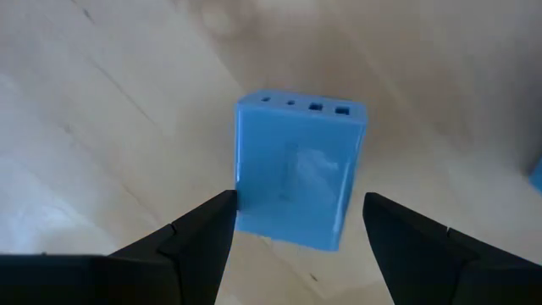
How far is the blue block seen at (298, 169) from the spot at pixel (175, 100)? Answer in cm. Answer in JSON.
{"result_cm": 6.8}
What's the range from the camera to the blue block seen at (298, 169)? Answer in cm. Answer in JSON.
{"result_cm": 9.7}
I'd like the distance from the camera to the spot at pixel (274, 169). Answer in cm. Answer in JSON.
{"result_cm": 9.9}
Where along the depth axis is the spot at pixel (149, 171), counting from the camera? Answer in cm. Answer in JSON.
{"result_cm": 14.6}
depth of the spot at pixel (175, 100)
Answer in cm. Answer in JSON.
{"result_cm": 12.5}
